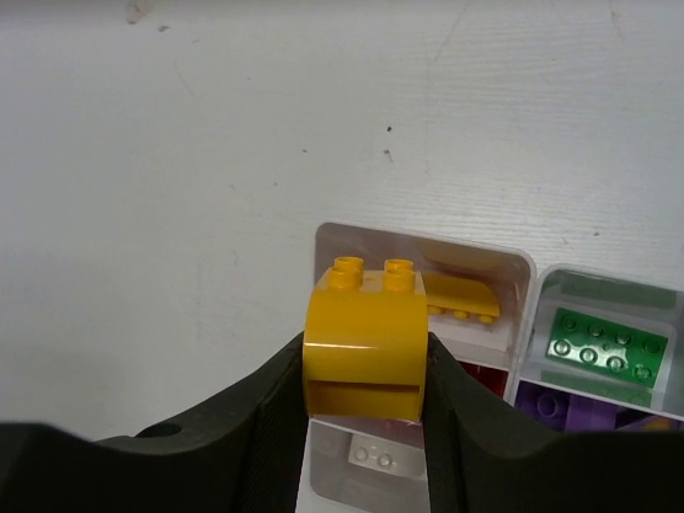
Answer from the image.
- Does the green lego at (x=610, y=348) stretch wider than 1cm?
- Yes
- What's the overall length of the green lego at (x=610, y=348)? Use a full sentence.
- The true length of the green lego at (x=610, y=348), not its pixel size, is 6.5cm.
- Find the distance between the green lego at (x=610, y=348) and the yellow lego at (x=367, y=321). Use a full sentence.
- Measured point to point, the green lego at (x=610, y=348) and the yellow lego at (x=367, y=321) are 21.4cm apart.
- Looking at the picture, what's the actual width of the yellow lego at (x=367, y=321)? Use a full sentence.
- The true width of the yellow lego at (x=367, y=321) is 3.2cm.
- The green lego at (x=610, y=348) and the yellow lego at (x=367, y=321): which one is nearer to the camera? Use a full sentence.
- Of the green lego at (x=610, y=348) and the yellow lego at (x=367, y=321), nearest the camera position is the yellow lego.
